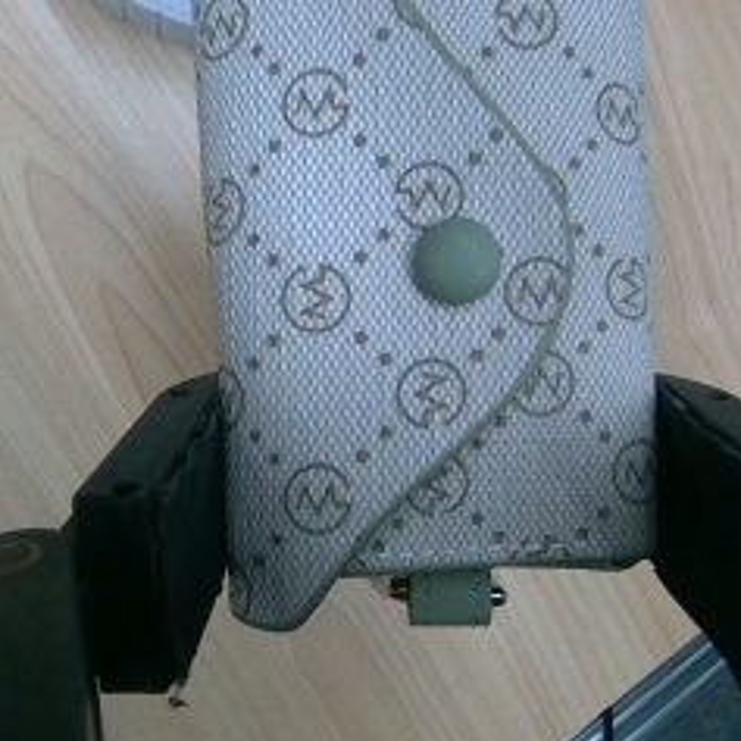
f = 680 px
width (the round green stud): 10 millimeters
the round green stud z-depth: 80 millimeters
